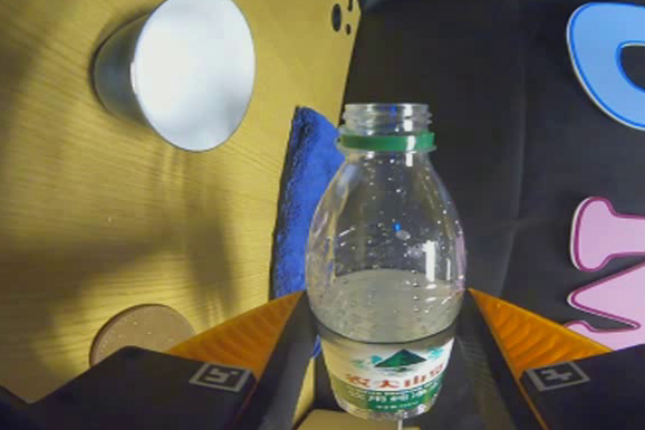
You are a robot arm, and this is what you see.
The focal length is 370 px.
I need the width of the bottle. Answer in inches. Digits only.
2.2
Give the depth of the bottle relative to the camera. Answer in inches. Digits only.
4.6
